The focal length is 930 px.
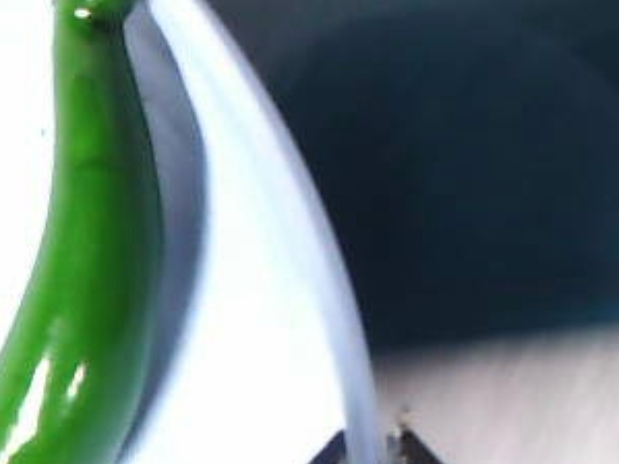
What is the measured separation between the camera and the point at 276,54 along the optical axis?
0.780ft

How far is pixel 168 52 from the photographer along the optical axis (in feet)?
0.477

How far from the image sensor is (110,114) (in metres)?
0.143

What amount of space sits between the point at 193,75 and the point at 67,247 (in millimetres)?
32

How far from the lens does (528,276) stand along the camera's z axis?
0.671 feet

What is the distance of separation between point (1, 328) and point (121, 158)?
0.171ft

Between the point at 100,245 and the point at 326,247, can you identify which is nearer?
the point at 326,247

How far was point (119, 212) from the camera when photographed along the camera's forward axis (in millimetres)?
144

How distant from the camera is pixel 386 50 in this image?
0.728 ft

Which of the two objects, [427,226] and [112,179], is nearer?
[112,179]

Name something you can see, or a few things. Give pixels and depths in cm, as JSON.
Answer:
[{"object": "pepper", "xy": [7, 404], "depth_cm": 14.8}]

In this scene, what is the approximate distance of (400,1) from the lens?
220 mm

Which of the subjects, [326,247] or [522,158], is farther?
[522,158]

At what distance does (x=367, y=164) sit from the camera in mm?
225

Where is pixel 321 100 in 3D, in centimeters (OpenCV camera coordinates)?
(0.3, -3.2, 23.1)

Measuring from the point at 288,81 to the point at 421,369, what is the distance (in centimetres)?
7.9

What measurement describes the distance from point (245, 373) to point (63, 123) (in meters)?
0.047

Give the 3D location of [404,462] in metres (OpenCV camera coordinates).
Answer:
(0.012, 0.029, 0.115)
